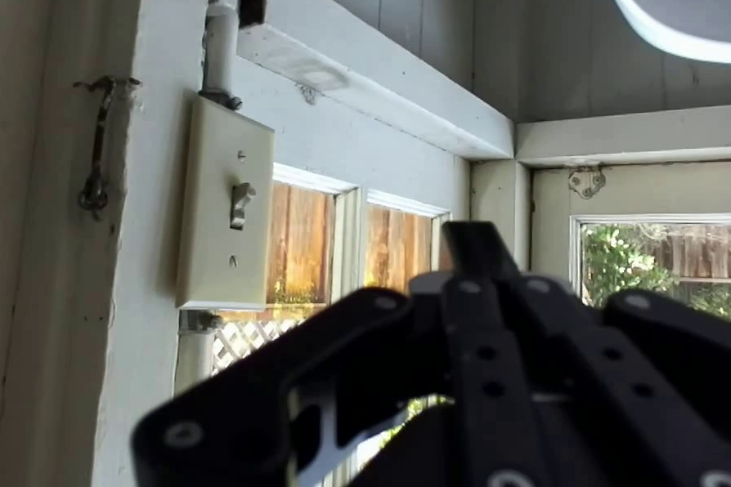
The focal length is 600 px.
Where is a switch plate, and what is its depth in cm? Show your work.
Pixel: (223, 252)
Endpoints: (220, 308), (231, 111)
Size in pixels = √((231 - 220)² + (308 - 111)²) = 197 px
Physical size ≈ 11.1 cm
Distance = focal length · physical size / size in pixels = 600 · 11.1 / 197 = 33.8 cm
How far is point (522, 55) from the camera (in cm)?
72.7
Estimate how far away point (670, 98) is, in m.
0.668
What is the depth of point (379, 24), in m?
0.582
